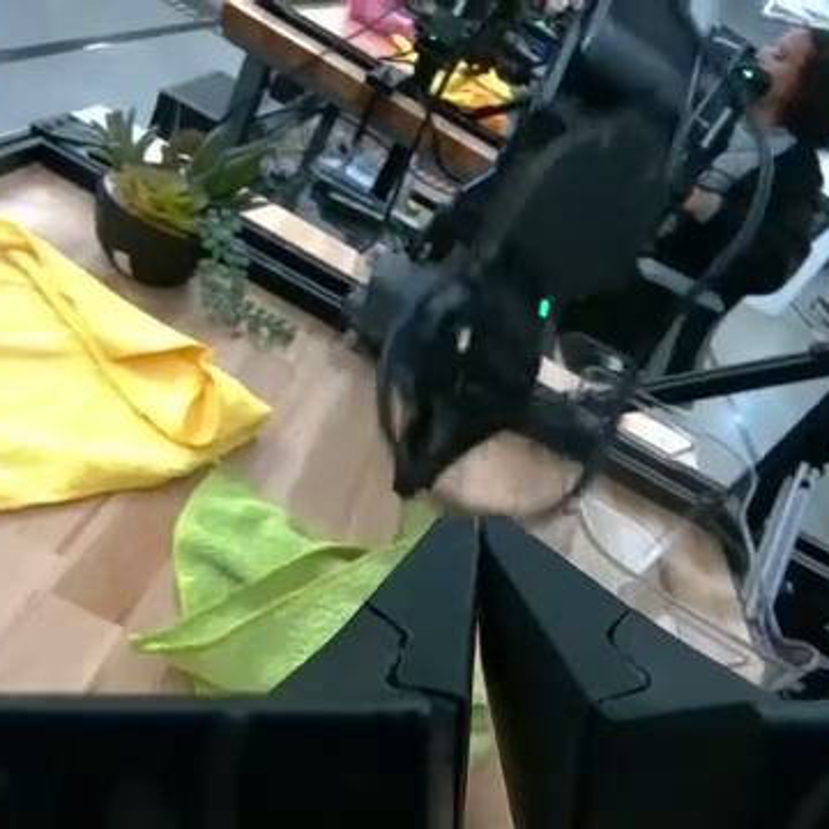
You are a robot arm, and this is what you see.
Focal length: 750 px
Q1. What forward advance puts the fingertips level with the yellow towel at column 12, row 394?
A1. About 30.8 cm.

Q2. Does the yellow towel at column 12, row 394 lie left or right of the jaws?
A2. My answer: left.

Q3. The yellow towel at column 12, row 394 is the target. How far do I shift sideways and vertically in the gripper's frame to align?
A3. It's 24.5 cm left and 7.6 cm down in the gripper's frame.

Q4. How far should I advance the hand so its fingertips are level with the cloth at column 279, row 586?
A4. 23.6 cm or so.

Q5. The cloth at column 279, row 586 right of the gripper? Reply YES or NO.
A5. NO

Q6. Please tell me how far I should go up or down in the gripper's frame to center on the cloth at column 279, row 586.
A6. The TCP, moving up or down in the gripper's own frame to center on the cloth at column 279, row 586, needs to go 15.6 cm down.

